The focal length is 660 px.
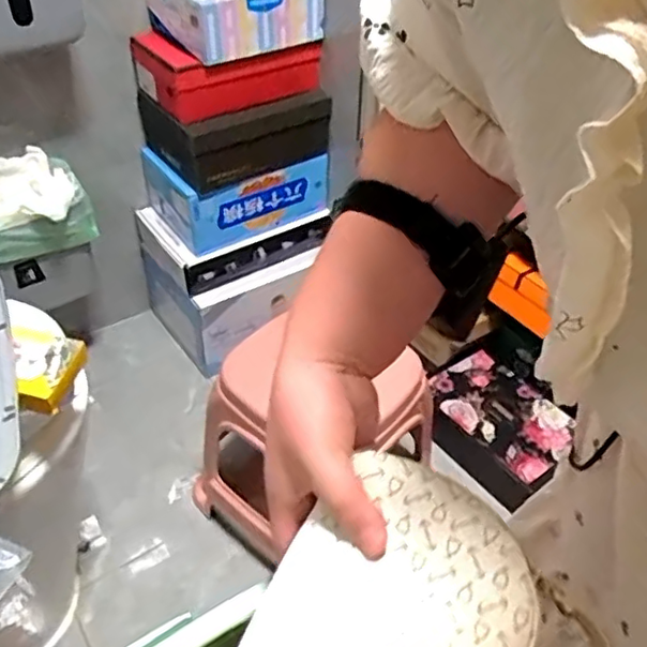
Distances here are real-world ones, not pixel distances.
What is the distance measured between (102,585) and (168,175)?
0.728m

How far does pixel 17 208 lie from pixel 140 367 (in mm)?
467

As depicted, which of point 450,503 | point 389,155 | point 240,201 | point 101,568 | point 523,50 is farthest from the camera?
point 240,201

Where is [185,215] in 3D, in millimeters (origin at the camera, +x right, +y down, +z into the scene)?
(-264, -208, 1261)

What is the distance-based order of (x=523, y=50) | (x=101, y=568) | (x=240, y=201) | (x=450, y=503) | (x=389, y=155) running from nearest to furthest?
(x=523, y=50) < (x=450, y=503) < (x=389, y=155) < (x=101, y=568) < (x=240, y=201)

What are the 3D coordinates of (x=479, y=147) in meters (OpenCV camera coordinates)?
(0.082, -0.092, 0.343)

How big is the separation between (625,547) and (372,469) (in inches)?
11.23

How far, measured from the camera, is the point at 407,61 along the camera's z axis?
0.368 m

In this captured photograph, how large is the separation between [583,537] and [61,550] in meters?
0.866

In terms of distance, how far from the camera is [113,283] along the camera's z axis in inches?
69.55

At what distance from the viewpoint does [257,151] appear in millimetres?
1268

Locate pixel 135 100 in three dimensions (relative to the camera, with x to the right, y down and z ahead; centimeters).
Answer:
(-38.8, -46.1, 134.1)

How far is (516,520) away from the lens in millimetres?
766

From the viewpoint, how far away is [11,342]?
0.698m

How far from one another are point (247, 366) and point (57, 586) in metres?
0.473

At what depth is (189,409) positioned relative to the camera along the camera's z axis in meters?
1.390

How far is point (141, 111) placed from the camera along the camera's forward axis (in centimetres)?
131.9

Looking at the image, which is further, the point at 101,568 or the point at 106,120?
the point at 106,120

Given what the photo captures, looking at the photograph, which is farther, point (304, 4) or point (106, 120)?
point (106, 120)

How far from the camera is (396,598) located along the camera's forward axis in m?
0.326

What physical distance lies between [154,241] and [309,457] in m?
1.117

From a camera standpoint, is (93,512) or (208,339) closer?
(93,512)

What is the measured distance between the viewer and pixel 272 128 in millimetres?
1268
